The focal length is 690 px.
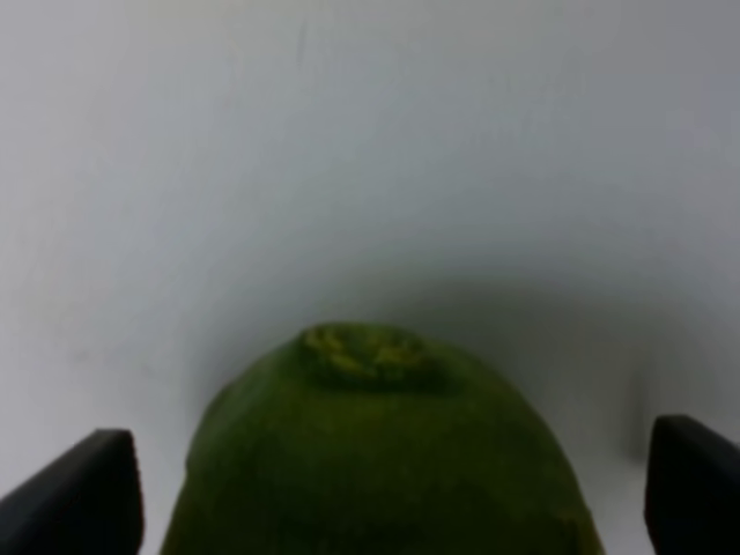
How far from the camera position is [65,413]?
0.15m

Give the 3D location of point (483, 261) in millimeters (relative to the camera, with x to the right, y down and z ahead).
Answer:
(22, -4, 130)

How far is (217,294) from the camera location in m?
0.14

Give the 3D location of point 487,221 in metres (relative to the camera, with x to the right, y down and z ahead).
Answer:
(0.022, -0.011, 0.129)

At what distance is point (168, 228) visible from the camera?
0.14 m

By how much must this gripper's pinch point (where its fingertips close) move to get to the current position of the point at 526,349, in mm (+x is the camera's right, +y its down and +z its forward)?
(25, -18, 13)

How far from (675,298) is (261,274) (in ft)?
0.25

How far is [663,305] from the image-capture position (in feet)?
0.42

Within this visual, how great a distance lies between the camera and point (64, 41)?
5.24 inches

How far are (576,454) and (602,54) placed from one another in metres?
0.07

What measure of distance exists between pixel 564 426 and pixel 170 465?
80mm

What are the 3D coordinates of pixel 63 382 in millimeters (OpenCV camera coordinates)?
(-63, 20, 145)

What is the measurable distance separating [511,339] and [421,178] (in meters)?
0.04

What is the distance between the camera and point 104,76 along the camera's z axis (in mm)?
133

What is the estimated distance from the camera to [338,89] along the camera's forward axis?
0.421 feet

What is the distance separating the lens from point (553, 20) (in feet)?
0.40

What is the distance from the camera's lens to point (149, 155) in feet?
0.44

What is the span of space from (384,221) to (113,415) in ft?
0.23

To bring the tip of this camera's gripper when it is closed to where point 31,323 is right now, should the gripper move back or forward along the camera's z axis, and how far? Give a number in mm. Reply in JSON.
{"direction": "forward", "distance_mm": 24}

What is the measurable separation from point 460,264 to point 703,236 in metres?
0.04

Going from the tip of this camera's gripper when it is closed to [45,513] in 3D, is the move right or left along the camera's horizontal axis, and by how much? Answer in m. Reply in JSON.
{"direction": "left", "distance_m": 0.046}

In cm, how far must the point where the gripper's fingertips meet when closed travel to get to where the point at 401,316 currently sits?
2.8
